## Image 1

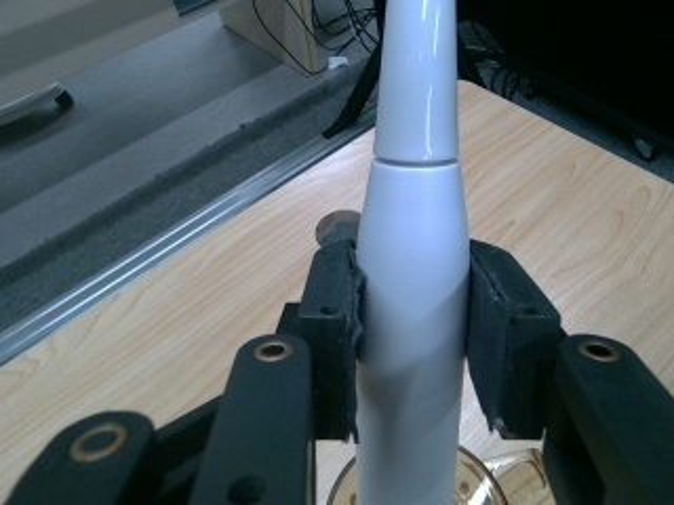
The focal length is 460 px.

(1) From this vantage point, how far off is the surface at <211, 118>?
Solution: 60 inches
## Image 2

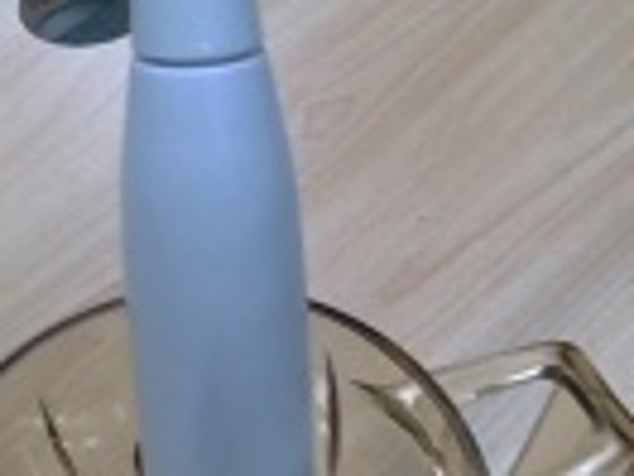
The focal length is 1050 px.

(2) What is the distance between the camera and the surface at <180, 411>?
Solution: 5 inches
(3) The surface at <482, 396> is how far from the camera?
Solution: 10 inches
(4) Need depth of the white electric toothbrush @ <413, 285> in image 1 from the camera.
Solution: 3 inches
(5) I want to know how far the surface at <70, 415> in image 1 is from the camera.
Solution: 13 inches
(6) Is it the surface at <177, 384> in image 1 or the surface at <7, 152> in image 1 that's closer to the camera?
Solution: the surface at <177, 384> in image 1
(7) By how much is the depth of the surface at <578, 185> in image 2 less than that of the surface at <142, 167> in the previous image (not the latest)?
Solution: 44 inches
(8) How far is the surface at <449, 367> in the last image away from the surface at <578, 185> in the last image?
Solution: 3 inches
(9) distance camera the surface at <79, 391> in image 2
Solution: 6 inches
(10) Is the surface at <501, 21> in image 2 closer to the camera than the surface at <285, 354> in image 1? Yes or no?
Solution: no
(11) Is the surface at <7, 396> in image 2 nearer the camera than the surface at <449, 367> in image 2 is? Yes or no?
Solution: yes
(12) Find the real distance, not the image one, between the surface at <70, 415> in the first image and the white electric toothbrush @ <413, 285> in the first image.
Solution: 13 inches
